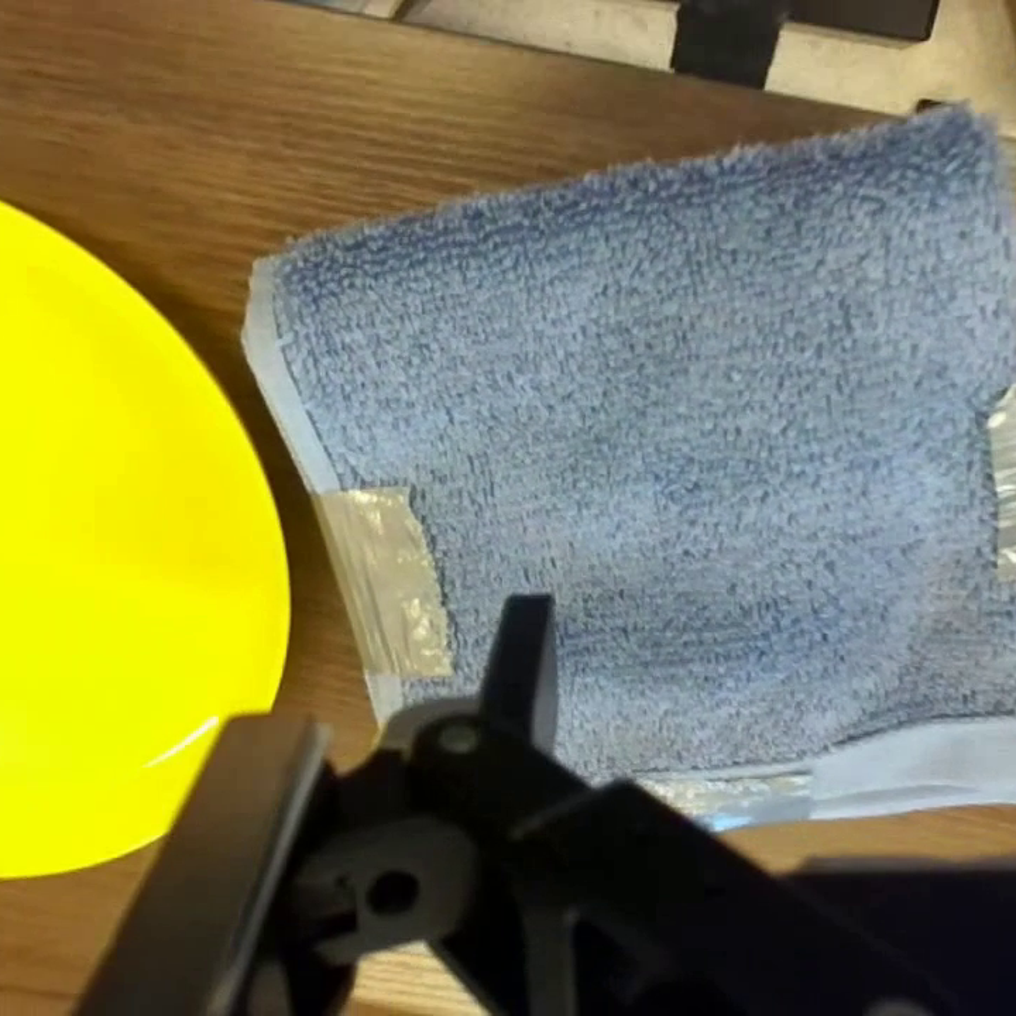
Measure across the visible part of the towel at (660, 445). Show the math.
Actual size ≈ 17.4 cm
Edge pixels: (612, 170), (727, 824)
Size in pixels = √((727 - 612)² + (824 - 170)²) = 664 px
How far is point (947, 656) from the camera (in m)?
0.260
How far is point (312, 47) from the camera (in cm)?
23.9
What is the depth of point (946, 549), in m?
0.249
